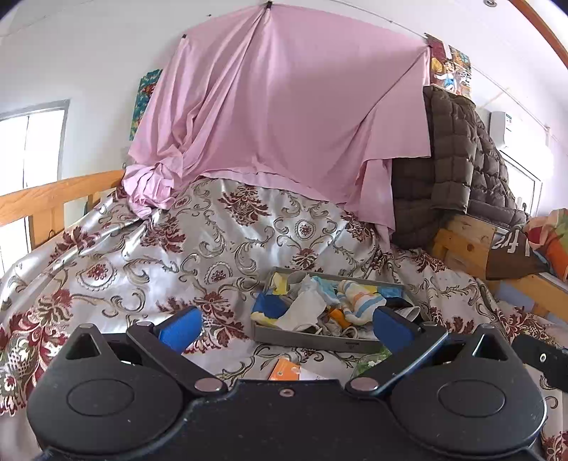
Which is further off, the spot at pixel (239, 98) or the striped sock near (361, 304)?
the spot at pixel (239, 98)
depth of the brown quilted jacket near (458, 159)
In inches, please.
approximately 28.3 in
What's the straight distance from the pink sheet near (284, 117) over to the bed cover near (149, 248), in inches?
approximately 33.2 in
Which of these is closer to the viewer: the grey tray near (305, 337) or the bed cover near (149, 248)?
the grey tray
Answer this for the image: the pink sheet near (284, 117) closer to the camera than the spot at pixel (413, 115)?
nope
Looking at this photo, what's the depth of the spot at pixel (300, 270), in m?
approximately 0.681 m
